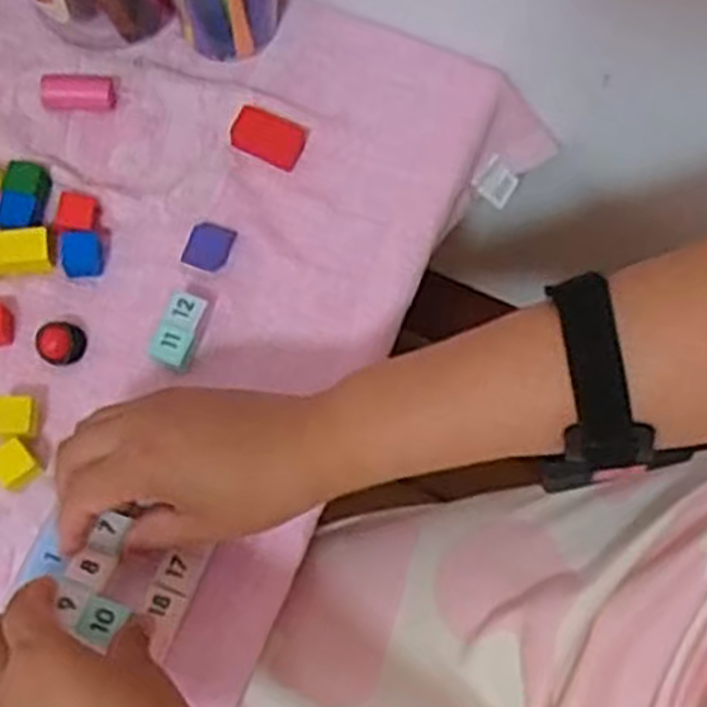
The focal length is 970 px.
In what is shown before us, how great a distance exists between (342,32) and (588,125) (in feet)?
0.567

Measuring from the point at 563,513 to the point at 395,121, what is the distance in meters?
0.269

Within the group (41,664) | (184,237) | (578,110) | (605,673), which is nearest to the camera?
(41,664)

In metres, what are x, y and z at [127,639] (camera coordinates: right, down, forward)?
(-0.104, 0.132, 0.441)

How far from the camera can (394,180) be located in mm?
602

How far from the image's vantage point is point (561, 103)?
637mm

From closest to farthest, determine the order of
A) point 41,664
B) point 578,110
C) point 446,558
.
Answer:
point 41,664, point 446,558, point 578,110

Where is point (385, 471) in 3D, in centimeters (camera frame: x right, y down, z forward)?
(1.4, 5.2, 42.6)

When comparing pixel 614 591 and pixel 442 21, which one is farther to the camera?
pixel 442 21

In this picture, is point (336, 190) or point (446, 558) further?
point (336, 190)

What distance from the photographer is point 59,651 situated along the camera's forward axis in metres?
0.384

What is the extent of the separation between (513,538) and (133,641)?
0.646 ft

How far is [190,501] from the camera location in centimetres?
43.6

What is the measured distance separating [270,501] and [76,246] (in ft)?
0.736

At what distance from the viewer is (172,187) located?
0.595 meters

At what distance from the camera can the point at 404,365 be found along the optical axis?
43.5 cm

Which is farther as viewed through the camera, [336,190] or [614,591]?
[336,190]

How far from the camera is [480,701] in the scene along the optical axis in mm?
481

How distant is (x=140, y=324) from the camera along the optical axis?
56.4 cm

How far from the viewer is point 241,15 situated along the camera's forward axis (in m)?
0.608

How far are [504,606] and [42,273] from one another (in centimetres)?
32.1

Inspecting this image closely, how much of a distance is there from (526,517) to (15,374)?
0.297 metres

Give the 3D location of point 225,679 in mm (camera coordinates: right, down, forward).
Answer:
(-68, 173, 513)
